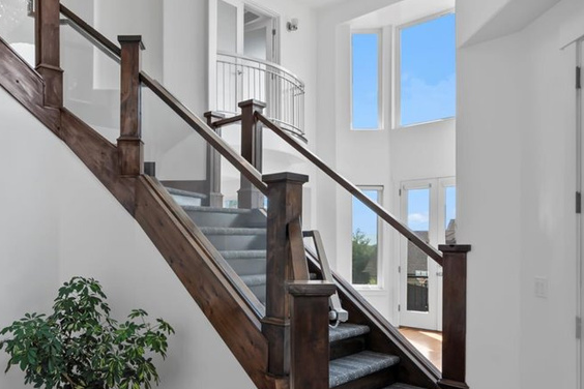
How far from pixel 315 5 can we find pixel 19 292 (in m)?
6.97

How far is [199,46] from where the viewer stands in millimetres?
4915

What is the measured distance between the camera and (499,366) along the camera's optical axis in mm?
2915

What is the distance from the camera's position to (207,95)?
193 inches

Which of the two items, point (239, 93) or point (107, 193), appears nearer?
point (107, 193)

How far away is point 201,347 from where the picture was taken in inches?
114

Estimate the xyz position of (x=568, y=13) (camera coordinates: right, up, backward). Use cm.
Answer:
(132, 86, -266)

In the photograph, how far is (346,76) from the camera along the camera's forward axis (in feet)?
27.7

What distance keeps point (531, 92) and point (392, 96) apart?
5468 mm

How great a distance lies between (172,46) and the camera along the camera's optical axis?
4.95m

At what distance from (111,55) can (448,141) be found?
5203 millimetres

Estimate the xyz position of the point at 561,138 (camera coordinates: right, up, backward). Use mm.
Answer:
(1332, 265, -2678)

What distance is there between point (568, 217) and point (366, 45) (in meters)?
6.64

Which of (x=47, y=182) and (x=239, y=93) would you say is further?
(x=239, y=93)

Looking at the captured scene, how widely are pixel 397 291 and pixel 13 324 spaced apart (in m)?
5.87

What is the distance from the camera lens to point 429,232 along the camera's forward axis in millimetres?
7605

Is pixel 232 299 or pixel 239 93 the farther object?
pixel 239 93

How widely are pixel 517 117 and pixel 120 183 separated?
99.1 inches

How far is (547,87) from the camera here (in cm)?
281

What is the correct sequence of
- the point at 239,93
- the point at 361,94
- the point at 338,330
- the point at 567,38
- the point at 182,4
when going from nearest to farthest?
the point at 567,38 < the point at 338,330 < the point at 182,4 < the point at 239,93 < the point at 361,94

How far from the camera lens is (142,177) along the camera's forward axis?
3302 millimetres

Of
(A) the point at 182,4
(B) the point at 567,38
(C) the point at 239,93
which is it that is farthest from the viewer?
(C) the point at 239,93

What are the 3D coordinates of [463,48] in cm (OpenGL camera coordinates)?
(101, 86, -322)
